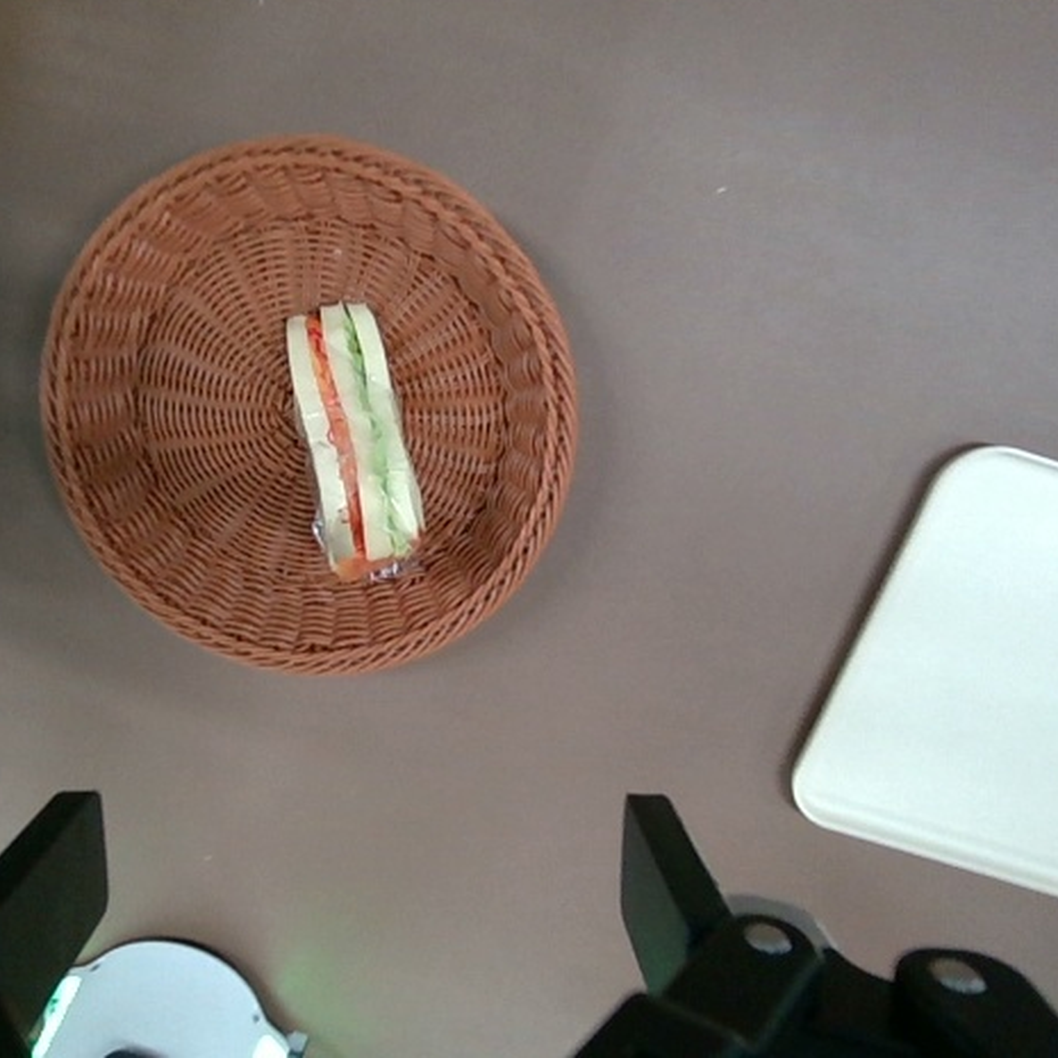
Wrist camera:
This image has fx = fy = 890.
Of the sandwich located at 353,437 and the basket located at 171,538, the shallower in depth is the sandwich.
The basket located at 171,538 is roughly 29 cm across.
